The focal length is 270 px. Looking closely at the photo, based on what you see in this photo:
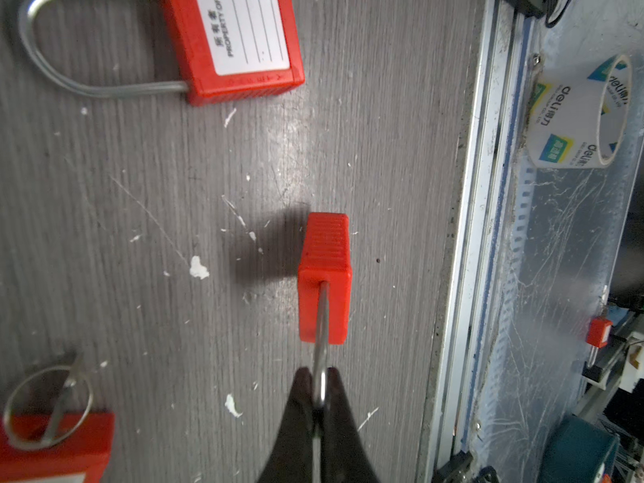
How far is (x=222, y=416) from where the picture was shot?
0.473 ft

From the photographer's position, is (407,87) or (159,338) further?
(407,87)

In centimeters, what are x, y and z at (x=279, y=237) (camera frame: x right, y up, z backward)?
(-2.2, 0.3, -14.1)

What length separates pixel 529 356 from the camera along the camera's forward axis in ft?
1.24

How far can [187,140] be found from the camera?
0.11 meters

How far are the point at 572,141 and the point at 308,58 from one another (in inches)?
9.47

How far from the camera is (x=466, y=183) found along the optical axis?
225 mm

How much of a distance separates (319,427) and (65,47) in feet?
0.44

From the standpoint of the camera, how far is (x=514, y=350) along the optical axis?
34.3cm

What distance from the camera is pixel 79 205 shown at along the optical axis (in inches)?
3.73

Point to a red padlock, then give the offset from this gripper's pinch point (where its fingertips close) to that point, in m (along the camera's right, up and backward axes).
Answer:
[323,275], offset (0.004, 0.036, -0.004)

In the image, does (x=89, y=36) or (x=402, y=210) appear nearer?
(x=89, y=36)

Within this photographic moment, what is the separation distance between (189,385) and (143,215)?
7.9 centimetres

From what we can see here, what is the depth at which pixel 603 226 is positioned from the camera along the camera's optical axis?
460 mm

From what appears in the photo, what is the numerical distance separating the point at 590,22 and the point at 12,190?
48.2 cm

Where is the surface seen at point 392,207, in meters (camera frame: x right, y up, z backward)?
(0.048, 0.022, -0.184)

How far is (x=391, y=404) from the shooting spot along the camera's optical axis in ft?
0.75

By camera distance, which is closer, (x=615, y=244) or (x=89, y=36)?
(x=89, y=36)
